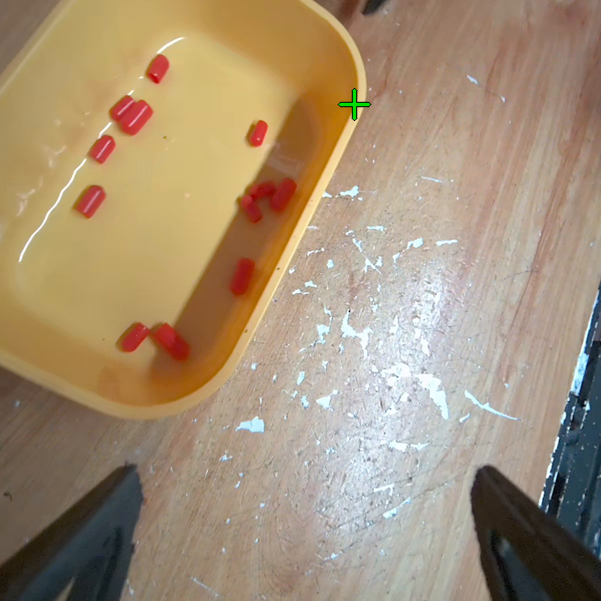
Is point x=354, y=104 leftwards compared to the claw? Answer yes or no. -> no
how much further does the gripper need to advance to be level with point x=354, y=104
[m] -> approx. 0.170 m
